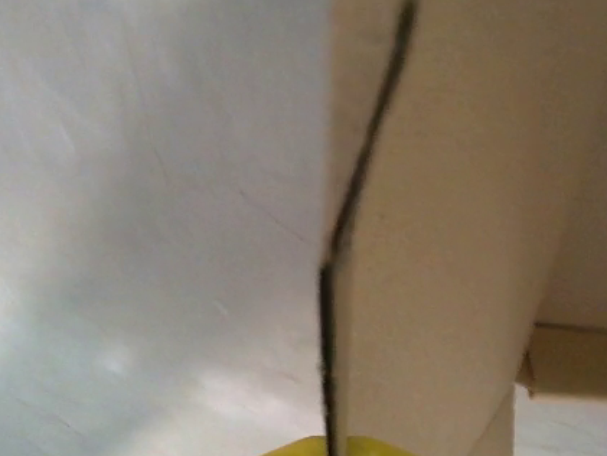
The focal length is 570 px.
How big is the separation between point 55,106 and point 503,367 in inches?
10.03

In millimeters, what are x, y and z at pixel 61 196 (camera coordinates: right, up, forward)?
(-123, 15, 296)

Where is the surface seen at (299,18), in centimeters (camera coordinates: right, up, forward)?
(-0.2, 10.0, 27.5)

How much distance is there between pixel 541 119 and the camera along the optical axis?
0.24 m

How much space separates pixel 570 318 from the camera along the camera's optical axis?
0.27 m

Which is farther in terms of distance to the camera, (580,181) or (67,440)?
(67,440)

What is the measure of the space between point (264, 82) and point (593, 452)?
0.843 feet

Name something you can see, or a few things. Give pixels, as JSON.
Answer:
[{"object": "cardboard panel", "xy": [459, 196]}]

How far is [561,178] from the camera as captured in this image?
250mm

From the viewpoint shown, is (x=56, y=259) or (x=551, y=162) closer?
(x=551, y=162)

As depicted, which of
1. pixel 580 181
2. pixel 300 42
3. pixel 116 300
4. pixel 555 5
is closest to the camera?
pixel 555 5

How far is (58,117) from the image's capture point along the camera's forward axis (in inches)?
11.45

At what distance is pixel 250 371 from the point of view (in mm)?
298

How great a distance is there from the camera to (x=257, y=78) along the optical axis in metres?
0.28

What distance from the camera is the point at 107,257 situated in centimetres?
29.7

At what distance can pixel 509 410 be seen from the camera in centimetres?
27.9

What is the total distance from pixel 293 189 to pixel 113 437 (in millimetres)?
168

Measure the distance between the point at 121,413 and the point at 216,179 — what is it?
5.41 inches
